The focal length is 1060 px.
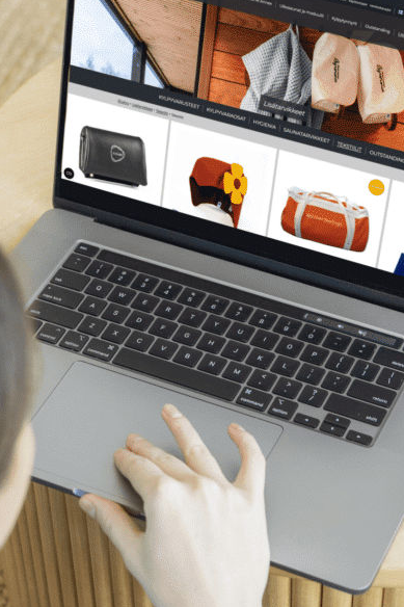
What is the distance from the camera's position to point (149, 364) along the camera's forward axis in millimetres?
1003

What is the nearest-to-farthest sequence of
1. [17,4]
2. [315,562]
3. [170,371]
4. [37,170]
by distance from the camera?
[315,562] < [170,371] < [37,170] < [17,4]

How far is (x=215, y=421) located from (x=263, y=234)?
224 millimetres

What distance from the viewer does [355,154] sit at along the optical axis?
3.33 ft

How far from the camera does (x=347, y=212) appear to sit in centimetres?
104

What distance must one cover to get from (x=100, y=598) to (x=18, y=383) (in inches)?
22.2

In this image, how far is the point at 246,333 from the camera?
3.36 feet

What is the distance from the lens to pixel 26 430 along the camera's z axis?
28.9 inches

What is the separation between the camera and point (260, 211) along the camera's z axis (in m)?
1.07

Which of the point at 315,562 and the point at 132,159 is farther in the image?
the point at 132,159

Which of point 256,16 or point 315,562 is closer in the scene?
point 315,562

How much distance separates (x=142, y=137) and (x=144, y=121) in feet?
0.06

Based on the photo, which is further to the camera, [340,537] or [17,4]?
[17,4]

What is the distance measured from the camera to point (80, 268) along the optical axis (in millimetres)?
1096

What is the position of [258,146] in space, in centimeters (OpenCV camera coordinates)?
(6, -15, 105)

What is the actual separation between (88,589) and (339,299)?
1.34ft

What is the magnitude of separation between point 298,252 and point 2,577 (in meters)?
0.83

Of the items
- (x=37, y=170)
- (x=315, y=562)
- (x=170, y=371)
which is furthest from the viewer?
(x=37, y=170)

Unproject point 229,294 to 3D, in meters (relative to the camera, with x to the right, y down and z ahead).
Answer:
(0.03, -0.01, 1.07)

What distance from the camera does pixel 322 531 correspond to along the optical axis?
862 millimetres

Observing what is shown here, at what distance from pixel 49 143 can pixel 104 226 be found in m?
0.19

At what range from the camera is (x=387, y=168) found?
1.01 metres

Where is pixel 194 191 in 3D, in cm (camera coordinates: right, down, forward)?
(-1, -11, 109)
